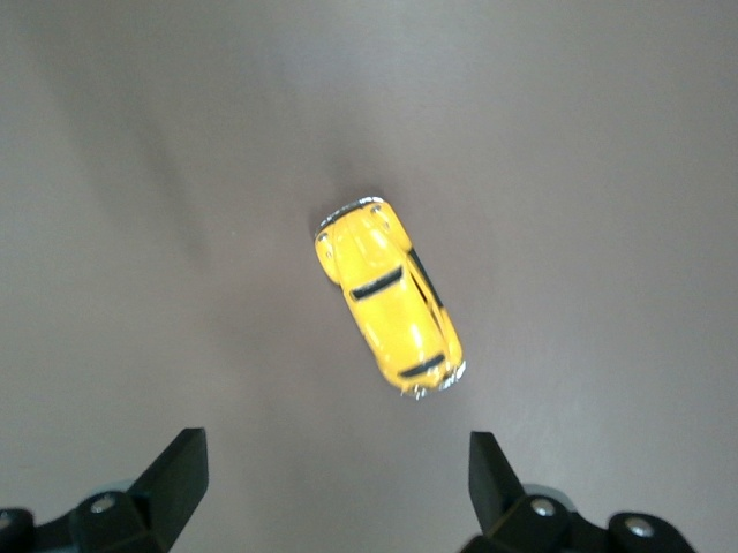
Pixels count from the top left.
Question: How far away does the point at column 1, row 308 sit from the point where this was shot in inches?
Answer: 10.0 inches

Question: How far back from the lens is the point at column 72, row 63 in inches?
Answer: 8.9 inches

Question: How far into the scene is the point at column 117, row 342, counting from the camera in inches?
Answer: 10.1 inches

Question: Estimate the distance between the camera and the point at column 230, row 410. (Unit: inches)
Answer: 10.4 inches

